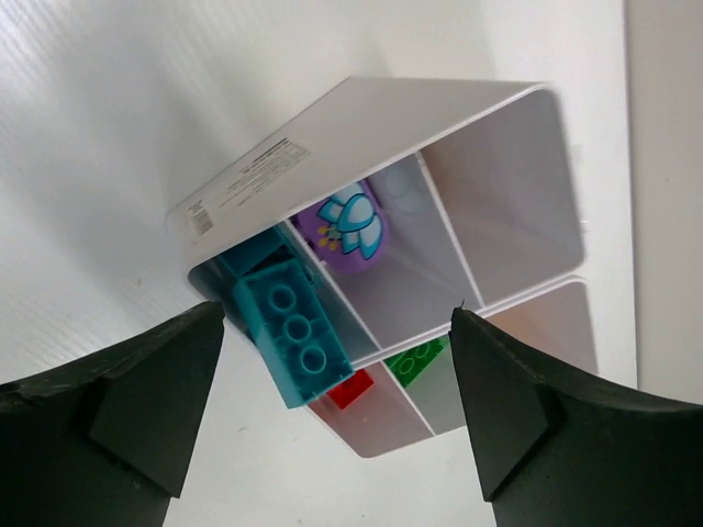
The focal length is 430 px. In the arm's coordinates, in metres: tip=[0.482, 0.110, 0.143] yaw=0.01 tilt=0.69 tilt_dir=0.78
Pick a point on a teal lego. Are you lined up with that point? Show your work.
Teal lego: pixel (288, 331)
Going straight down, the gripper lands at: (284, 268)
Gap right in the image: about -0.005 m
Gap up in the image: about -0.023 m
Image right, in the arm's axes = (cos(yaw), sin(yaw)) = (cos(0.01), sin(0.01)) = (1.000, 0.010)
Image up, in the arm's axes = (-sin(yaw), cos(yaw)) = (-0.010, 1.000)
Move = gap right * image right + gap up * image up = -0.005 * (1.000, 0.010) + (-0.023) * (-0.010, 1.000) = (-0.005, -0.023) m
Goal = tip + move = (0.482, 0.110) + (-0.005, -0.023) = (0.477, 0.087) m
Length of the move = sqrt((-0.005)^2 + (-0.023)^2) = 0.024 m
Lined up (within 0.02 m)? 0.024 >= 0.02, so no
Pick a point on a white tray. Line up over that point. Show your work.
White tray: pixel (331, 132)
Going straight down, the gripper lands at: (284, 268)
Gap right in the image: about 0.036 m
Gap up in the image: about 0.052 m
Image right, in the arm's axes = (cos(yaw), sin(yaw)) = (cos(0.01), sin(0.01)) = (1.000, 0.010)
Image up, in the arm's axes = (-sin(yaw), cos(yaw)) = (-0.010, 1.000)
Move = gap right * image right + gap up * image up = 0.036 * (1.000, 0.010) + 0.052 * (-0.010, 1.000) = (0.035, 0.052) m
Goal = tip + move = (0.482, 0.110) + (0.035, 0.052) = (0.517, 0.162) m
Length of the move = sqrt(0.035^2 + 0.052^2) = 0.063 m
Lined up to begin with (within 0.02 m)? 0.063 >= 0.02, so no
